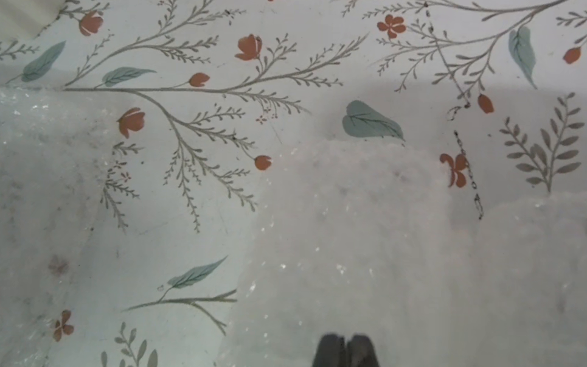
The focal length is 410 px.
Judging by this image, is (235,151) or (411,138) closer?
(411,138)

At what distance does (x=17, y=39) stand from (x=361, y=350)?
28.5 centimetres

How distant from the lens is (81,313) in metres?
0.217

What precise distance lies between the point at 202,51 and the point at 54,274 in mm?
130

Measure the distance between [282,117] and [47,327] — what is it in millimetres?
145

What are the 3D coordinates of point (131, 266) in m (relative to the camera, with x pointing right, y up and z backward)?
(-0.077, -0.036, -0.217)

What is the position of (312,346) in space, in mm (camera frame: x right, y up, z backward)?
(8, -52, -151)

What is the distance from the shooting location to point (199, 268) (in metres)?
0.208

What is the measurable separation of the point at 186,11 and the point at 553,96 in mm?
211

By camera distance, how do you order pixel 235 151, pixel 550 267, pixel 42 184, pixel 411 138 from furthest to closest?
pixel 42 184
pixel 235 151
pixel 411 138
pixel 550 267

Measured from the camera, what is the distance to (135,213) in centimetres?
22.3

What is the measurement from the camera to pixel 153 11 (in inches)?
9.99

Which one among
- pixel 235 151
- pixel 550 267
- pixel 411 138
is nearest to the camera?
pixel 550 267

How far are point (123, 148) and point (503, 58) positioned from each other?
208 millimetres

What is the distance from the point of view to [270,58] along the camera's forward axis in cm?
22.8

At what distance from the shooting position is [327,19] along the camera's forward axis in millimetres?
225

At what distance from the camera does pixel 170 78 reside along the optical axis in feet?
0.784

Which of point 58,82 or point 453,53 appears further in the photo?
point 58,82

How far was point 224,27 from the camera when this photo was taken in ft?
0.786

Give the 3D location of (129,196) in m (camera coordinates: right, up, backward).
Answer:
(-0.083, -0.004, -0.227)

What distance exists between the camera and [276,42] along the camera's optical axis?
0.751 feet

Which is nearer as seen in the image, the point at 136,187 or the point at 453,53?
the point at 453,53

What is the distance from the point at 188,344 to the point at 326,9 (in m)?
0.175
